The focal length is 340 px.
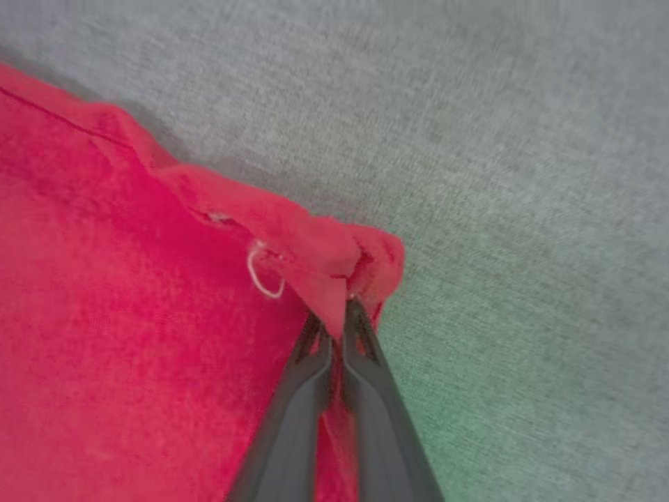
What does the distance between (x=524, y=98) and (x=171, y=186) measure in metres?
0.12

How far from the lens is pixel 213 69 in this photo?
4.52 inches

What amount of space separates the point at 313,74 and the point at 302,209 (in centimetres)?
4.9

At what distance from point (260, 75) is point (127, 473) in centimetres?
13.5

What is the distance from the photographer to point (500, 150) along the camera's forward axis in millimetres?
114

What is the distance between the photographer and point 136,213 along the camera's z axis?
0.11 m

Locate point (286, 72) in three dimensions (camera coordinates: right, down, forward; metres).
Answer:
(-0.016, -0.057, 0.115)

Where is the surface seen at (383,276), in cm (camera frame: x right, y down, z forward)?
(1.4, 0.7, 9.9)

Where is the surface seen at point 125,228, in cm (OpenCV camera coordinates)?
(-6.5, -0.7, 10.6)

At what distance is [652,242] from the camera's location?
0.367 ft

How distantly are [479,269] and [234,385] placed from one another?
0.282 ft

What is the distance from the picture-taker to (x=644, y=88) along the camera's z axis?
117mm

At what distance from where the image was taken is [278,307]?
0.342 ft

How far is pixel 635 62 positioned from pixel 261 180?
0.440 feet

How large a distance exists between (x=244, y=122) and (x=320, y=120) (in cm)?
2.5

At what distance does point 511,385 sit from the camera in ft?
0.35

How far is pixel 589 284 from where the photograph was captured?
0.362 ft

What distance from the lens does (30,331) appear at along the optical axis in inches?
4.09
